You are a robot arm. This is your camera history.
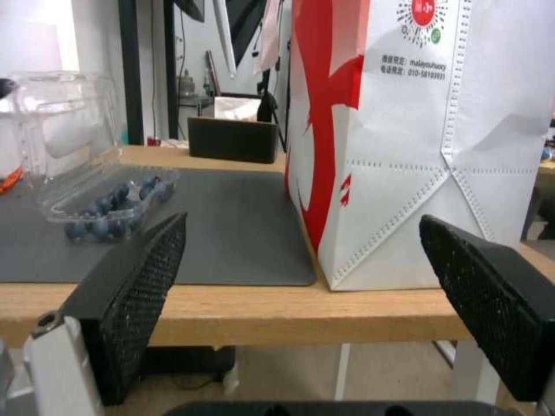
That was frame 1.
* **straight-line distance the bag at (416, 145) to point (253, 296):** 16.4cm
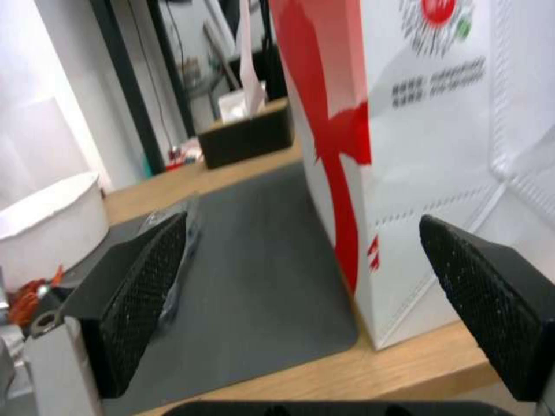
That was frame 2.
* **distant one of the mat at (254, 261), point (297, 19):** the mat at (254, 261)
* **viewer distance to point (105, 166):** 82.0cm
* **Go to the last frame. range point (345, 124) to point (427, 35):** 5.7cm
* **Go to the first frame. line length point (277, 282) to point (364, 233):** 8.8cm
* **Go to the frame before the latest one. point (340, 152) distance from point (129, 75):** 90.9cm
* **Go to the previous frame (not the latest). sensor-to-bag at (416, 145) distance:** 21.7cm
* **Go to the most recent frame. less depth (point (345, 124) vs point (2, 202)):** point (345, 124)
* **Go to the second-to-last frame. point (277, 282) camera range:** 26.6cm
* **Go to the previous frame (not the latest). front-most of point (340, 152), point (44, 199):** point (340, 152)
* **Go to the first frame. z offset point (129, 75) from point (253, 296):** 65.0cm
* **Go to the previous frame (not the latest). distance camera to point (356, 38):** 19.6cm
